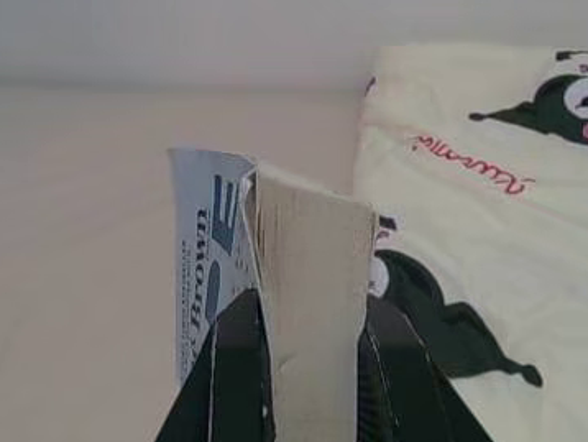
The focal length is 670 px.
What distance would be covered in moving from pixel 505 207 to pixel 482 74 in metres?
0.265

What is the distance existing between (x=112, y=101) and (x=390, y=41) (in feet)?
1.341

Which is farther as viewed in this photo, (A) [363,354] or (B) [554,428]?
(B) [554,428]

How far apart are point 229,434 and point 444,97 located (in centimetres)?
83.1

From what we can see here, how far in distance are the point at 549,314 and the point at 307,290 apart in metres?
0.531

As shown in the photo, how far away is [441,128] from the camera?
2.656ft

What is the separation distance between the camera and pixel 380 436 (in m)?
0.077

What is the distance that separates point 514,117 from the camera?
82.3 centimetres

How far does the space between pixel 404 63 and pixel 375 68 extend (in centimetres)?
4.6

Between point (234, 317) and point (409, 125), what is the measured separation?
0.754 meters

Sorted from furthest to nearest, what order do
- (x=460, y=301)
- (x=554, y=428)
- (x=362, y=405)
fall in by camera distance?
(x=460, y=301) > (x=554, y=428) > (x=362, y=405)

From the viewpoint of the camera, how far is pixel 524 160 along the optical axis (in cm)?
75.7

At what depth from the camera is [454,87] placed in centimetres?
87.4

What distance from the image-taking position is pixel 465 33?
37.27 inches

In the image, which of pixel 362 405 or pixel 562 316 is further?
pixel 562 316

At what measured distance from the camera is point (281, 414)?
83mm

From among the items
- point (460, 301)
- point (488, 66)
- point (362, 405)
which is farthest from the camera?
point (488, 66)

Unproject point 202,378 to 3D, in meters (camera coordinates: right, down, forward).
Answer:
(-0.011, 0.020, 0.084)

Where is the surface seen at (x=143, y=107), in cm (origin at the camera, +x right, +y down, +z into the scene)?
(-21.6, -16.2, 96.3)

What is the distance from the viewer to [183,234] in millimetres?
207

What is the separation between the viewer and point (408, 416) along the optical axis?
0.247 ft

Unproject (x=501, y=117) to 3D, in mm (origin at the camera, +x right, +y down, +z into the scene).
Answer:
(246, -123, 825)
